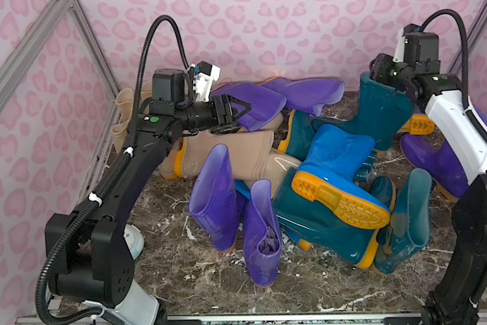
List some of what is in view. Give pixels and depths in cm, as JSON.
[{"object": "beige rain boot lying", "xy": [253, 156], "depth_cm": 94.4}, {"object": "teal boot behind blue", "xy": [300, 129], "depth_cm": 104.3}, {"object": "large teal boot yellow sole", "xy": [353, 241], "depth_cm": 81.7}, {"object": "teal rain boot upright", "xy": [385, 112], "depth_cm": 102.7}, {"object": "purple rain boot", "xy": [218, 209], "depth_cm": 68.1}, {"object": "small white alarm clock", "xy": [133, 237], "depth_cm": 86.9}]
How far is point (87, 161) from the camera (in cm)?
110.7
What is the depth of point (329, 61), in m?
1.182
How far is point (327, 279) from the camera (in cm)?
83.1
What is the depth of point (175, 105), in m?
0.656
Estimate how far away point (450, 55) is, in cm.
115.8
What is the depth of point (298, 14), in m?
1.047
